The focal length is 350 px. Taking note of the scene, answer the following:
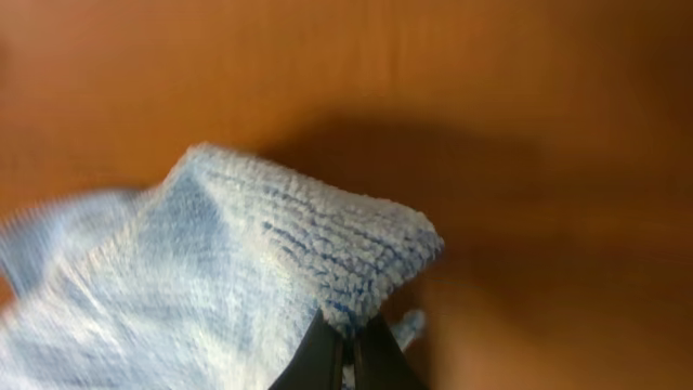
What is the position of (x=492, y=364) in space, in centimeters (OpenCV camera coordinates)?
(6.0, 6.9, 14.0)

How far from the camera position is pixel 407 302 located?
15.7 cm

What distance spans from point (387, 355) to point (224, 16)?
0.822 ft

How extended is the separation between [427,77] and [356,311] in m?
0.14

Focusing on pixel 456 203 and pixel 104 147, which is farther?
pixel 104 147

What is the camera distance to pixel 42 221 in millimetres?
252

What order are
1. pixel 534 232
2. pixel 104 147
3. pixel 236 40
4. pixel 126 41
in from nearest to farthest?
pixel 534 232, pixel 236 40, pixel 104 147, pixel 126 41

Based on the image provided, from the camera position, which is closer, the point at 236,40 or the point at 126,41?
the point at 236,40

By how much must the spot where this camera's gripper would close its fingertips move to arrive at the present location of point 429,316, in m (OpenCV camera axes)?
(0.037, 0.019, 0.057)

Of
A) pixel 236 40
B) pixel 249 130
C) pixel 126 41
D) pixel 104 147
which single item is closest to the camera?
pixel 249 130

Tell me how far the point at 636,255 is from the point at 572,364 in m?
0.05

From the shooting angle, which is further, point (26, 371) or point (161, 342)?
point (26, 371)

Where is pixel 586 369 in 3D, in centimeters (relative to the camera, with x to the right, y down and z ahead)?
(9.0, 6.6, 12.9)

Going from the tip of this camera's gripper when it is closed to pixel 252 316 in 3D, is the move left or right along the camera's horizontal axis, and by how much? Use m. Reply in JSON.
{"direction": "left", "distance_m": 0.046}

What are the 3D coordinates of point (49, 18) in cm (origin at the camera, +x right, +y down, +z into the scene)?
(-27.3, -16.2, 32.4)

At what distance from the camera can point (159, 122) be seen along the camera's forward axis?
23.9cm

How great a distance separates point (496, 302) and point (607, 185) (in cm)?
6.5

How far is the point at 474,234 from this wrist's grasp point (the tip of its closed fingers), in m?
0.08

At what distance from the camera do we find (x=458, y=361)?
14.4cm

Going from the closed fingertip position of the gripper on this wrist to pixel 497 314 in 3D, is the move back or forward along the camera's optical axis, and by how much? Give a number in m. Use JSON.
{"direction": "forward", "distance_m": 0.048}

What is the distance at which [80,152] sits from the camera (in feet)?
0.86

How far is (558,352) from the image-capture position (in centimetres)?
13.3

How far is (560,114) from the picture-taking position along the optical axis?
0.15m

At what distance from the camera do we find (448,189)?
16.2 cm

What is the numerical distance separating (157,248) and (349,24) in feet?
0.56

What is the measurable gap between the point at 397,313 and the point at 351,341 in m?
0.09

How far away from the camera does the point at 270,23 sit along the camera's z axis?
0.23 meters
